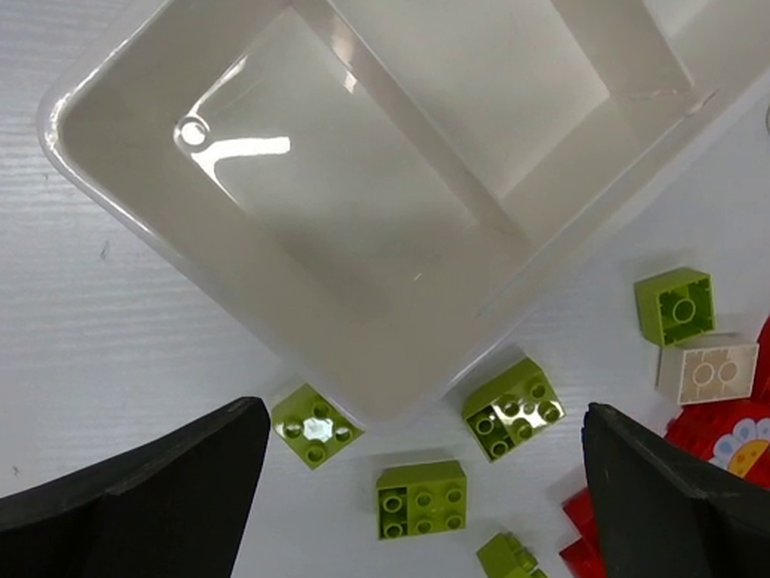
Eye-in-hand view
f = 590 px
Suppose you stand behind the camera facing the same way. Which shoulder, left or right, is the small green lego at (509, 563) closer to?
right

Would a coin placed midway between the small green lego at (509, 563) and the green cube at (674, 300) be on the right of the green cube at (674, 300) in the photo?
no

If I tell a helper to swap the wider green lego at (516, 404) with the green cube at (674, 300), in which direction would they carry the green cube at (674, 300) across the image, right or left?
left

